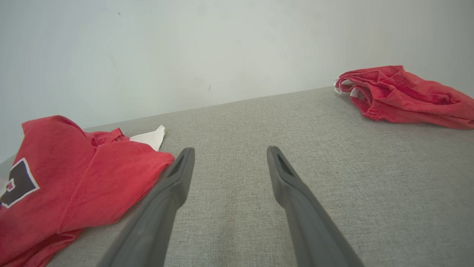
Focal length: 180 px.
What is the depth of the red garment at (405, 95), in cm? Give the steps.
Physical size ≈ 6.4 cm
Edge pixels: (403, 122), (407, 72)
Apparent size = sqrt((407 - 403)^2 + (122 - 72)^2) = 50 px
Distance from the camera = focal length * physical size / apparent size = 180 * 6.4 / 50 = 23.0 cm
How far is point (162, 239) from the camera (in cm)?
6.6
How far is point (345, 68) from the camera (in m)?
0.51
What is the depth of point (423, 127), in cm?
22.7
